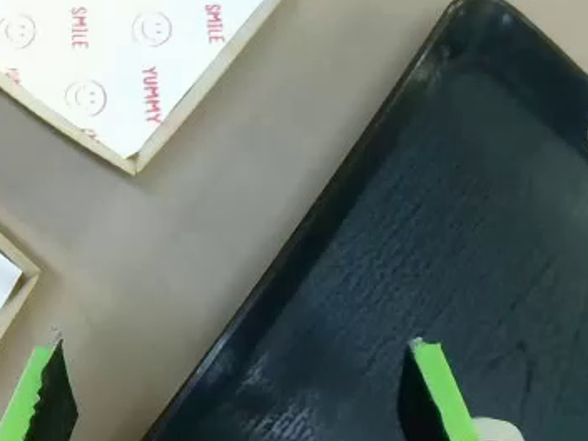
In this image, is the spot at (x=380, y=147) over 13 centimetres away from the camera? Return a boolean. true
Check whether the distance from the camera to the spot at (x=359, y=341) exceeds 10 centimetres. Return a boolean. true
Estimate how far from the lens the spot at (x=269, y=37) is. 27.2 centimetres
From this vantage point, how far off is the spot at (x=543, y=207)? 29.2 centimetres
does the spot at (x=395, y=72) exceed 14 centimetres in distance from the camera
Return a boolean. true
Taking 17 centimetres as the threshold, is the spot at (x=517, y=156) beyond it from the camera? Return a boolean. true
